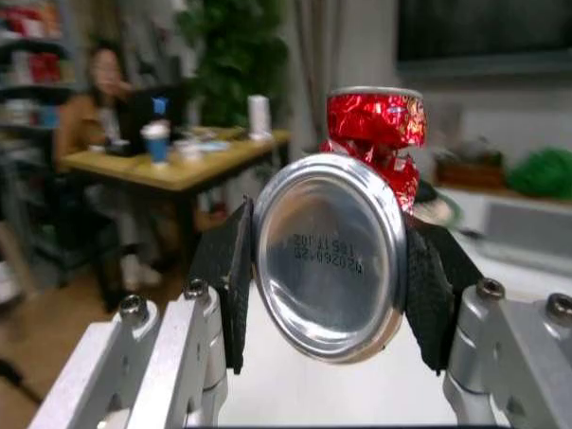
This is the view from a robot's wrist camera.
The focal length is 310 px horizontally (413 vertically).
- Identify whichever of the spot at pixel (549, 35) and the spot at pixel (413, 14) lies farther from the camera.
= spot at pixel (413, 14)
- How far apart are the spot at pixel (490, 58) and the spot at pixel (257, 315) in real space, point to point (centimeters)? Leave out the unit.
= 206
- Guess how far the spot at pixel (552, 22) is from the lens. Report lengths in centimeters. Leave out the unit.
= 167
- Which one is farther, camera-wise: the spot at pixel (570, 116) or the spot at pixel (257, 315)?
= spot at pixel (570, 116)
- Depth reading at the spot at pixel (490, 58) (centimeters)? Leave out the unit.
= 185
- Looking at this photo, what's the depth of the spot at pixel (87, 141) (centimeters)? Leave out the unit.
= 180
